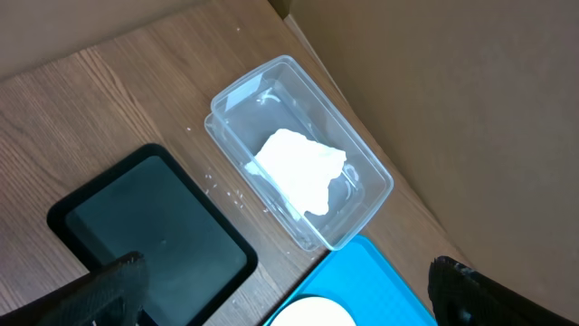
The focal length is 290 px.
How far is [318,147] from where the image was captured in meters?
0.585

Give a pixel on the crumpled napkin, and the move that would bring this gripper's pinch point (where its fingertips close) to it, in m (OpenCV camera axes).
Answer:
(298, 167), offset (0.015, -0.026, 0.464)

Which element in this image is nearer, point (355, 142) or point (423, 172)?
point (355, 142)

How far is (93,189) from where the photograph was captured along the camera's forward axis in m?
0.453

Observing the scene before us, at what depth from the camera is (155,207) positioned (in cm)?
47.9

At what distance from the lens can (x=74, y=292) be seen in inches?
2.55

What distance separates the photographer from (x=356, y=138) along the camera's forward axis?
1.779 feet

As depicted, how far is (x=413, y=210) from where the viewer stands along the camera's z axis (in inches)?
26.57

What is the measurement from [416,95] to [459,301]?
54.1 centimetres

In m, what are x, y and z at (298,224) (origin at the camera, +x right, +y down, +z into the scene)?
(0.013, 0.109, 0.530)

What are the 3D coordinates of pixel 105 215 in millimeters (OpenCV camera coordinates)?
(-288, 79, 451)

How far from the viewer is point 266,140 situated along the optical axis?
0.580 meters

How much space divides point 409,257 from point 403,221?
78mm

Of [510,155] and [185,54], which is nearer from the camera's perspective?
[510,155]

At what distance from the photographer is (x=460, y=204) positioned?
61.1cm

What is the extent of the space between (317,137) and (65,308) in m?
0.569

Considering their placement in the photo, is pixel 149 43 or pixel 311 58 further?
pixel 311 58

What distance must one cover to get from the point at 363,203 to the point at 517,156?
0.267 meters
